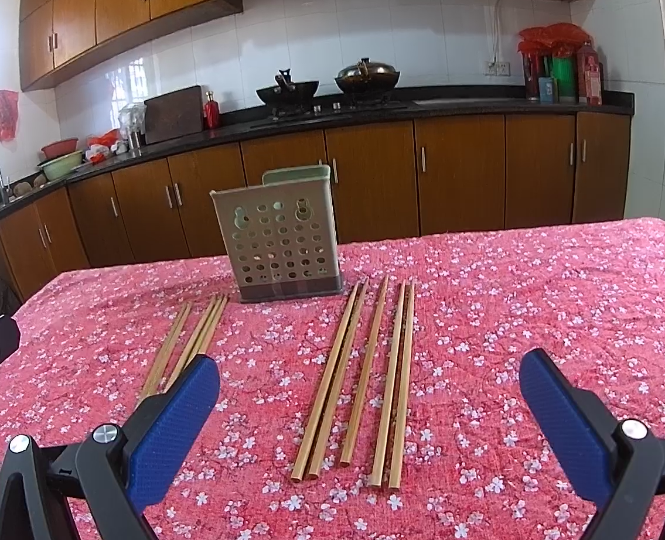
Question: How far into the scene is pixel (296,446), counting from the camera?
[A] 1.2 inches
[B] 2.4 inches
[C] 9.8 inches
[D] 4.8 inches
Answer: C

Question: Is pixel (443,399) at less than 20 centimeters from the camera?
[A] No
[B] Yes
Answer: A

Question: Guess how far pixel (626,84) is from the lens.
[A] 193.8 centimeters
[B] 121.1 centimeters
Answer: B

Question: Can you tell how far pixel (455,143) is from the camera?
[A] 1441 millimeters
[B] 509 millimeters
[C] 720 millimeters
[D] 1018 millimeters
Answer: A

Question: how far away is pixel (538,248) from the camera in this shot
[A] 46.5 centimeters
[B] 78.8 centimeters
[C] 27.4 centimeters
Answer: A

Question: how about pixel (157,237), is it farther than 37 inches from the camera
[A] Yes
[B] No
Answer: A

